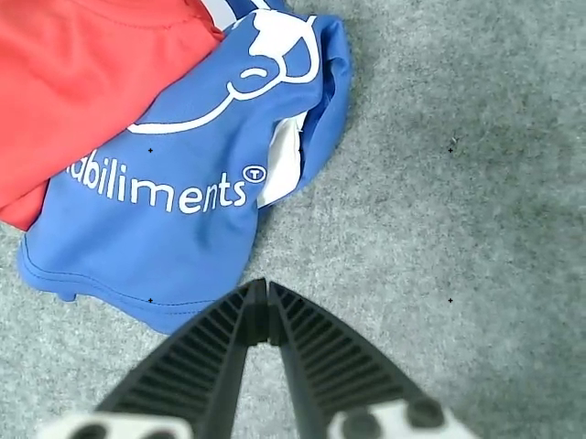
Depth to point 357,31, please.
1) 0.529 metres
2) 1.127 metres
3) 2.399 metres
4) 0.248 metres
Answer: 4)
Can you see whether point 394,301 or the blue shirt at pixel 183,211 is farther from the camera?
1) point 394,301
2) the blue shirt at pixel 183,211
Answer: 1)
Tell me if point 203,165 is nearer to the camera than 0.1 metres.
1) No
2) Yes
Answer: 1)
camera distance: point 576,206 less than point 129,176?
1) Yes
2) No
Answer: 2)
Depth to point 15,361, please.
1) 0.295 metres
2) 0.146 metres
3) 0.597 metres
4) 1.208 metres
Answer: 1)
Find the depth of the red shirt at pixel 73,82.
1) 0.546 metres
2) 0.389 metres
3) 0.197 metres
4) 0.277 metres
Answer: 3)
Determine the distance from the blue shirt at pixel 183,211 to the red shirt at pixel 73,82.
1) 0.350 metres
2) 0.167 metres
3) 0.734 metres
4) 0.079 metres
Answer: 4)
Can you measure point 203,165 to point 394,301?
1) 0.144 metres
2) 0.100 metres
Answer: 1)
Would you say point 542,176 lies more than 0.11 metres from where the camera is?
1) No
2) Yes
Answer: 2)
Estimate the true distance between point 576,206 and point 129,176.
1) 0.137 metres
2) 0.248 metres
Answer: 2)
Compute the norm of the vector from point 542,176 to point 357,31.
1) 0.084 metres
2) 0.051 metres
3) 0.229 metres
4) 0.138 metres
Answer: 4)
